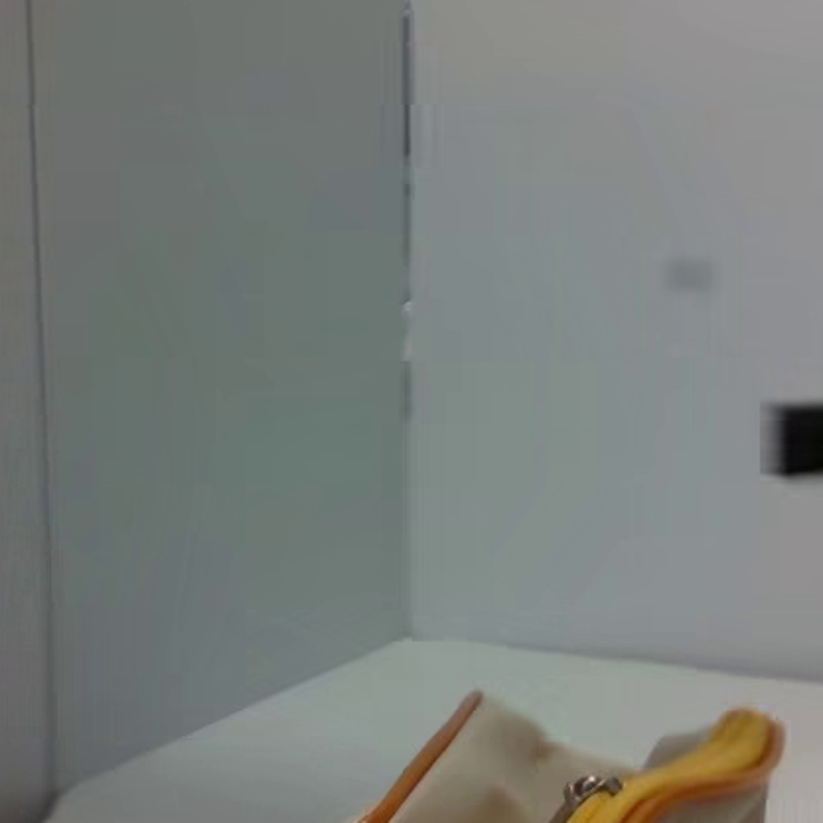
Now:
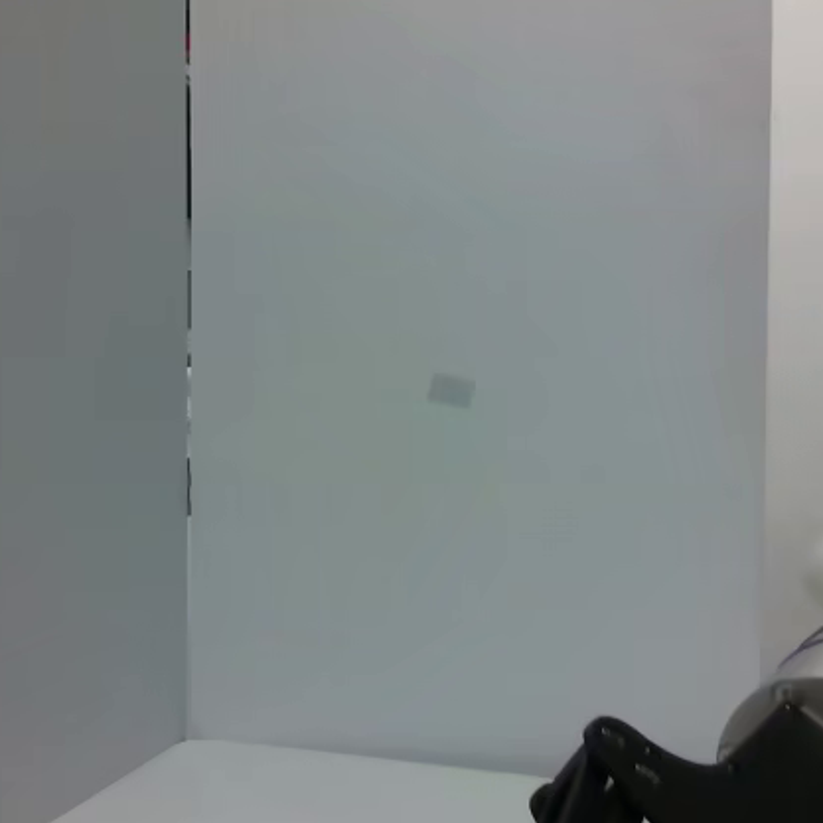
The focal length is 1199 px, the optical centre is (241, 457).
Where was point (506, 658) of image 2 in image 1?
[745, 556]
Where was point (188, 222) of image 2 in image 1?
[405, 121]
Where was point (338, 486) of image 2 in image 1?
[562, 382]
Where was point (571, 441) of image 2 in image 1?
[818, 323]
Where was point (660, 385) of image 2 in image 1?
out of view
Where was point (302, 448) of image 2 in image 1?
[524, 345]
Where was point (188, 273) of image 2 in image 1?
[406, 173]
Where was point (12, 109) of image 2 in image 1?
[224, 7]
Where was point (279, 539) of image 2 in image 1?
[500, 439]
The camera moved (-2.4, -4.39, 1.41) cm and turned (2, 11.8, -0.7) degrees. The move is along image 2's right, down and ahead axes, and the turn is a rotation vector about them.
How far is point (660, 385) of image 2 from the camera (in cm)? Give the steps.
Same point in image 1: out of view, so can't triangulate
Depth ≈ 84.3 cm
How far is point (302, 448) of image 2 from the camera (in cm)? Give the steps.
Same point in image 1: (524, 345)
Lens distortion: small
With the camera's turn undone = (524, 345) rotated by (-2, -11.8, 0.7) degrees = (273, 392)
Shift in y = 392 - 448 = -56 px
Pixels from centre = 392 - 457 = -65 px
Depth = (focal length × move down - pixels from centre × move ahead) / shift = (1199 × (-4.39) - (-65) × 1.41) / (-56) = (-5263.61 - (-91.65)) / (-56) = -5171.96 / (-56) = 92.4 cm
